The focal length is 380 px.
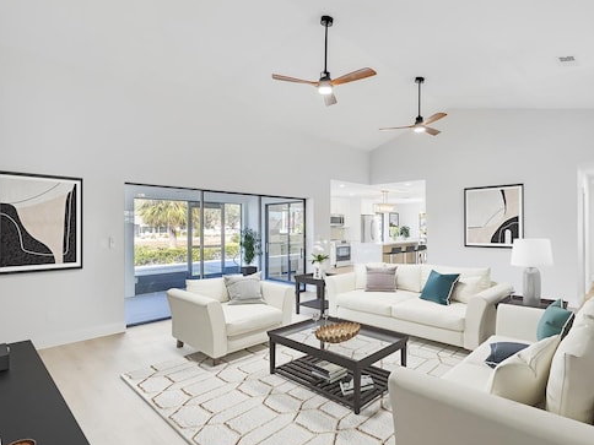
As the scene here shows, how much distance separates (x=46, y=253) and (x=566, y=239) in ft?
23.4

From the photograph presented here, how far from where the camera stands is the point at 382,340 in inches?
129

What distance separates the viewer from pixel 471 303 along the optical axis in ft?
11.9

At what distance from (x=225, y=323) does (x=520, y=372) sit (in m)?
2.71

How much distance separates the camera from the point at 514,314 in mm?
3073

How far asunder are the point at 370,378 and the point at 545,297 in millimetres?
4431

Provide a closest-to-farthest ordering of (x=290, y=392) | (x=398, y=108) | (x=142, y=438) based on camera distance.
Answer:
(x=142, y=438), (x=290, y=392), (x=398, y=108)

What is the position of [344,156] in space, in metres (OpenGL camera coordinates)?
(1.01, 1.39, -7.92)

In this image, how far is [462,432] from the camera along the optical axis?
151 centimetres

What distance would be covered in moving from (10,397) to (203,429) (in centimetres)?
114

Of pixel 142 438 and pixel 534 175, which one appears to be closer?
pixel 142 438

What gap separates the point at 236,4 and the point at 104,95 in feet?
6.74

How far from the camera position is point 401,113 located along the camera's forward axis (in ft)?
22.7

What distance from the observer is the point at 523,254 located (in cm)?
365

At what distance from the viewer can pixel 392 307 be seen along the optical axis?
167 inches

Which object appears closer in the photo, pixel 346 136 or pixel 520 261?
pixel 520 261

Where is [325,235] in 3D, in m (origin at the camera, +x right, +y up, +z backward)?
(0.60, -0.28, -7.56)

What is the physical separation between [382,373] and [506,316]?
117cm

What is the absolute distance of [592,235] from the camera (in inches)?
328

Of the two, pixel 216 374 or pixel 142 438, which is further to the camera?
pixel 216 374

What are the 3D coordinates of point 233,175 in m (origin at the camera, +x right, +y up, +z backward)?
(-0.98, 0.73, -6.05)

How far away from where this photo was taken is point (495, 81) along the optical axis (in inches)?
197

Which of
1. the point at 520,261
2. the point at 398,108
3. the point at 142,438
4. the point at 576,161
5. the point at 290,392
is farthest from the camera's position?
the point at 398,108
